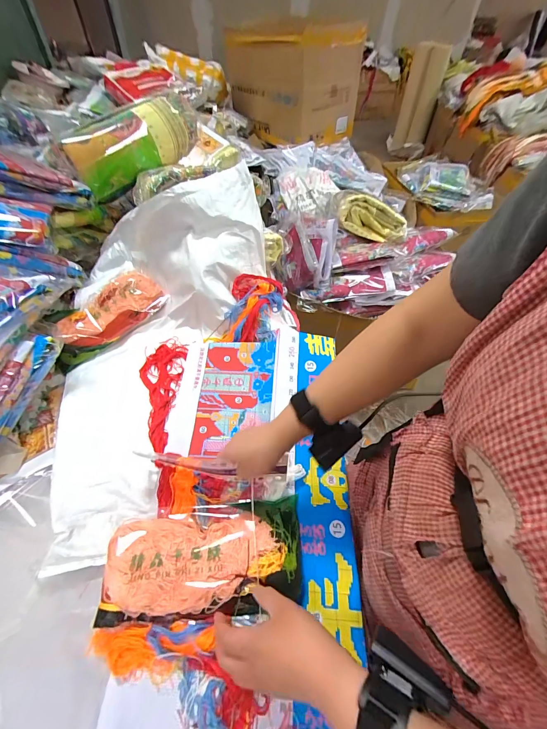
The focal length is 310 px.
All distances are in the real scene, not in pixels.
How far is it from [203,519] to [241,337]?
1.228 ft

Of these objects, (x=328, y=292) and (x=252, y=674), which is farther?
(x=328, y=292)

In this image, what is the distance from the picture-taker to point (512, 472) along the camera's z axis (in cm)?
17.5

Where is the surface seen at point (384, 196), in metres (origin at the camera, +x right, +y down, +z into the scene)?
(0.618, -0.932, 1.728)

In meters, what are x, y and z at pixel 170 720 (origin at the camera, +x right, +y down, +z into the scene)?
(-0.119, 0.410, 0.358)

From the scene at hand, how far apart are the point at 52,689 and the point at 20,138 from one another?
1725mm

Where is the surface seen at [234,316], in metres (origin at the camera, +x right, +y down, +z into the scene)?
(-0.089, -0.108, 0.706)

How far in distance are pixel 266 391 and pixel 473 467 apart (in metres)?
0.445

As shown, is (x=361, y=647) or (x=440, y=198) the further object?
(x=440, y=198)

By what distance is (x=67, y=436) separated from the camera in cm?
53.9

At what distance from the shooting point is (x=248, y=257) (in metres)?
0.717

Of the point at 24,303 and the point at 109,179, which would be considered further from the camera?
the point at 109,179

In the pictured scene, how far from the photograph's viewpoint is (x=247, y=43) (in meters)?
1.357

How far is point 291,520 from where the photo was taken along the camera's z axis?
462 millimetres

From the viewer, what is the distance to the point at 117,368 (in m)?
0.652

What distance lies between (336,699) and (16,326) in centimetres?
67.7

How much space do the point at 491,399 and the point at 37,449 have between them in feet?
2.130

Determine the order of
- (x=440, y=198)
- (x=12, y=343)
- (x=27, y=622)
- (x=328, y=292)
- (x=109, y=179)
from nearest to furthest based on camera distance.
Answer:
1. (x=27, y=622)
2. (x=12, y=343)
3. (x=109, y=179)
4. (x=328, y=292)
5. (x=440, y=198)

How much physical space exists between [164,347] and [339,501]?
0.470 metres

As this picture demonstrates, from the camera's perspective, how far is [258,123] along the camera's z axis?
1.687 m

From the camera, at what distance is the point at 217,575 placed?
1.327 ft

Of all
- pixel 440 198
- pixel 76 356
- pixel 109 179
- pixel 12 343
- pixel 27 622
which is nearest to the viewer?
pixel 27 622

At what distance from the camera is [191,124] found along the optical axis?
2.546ft
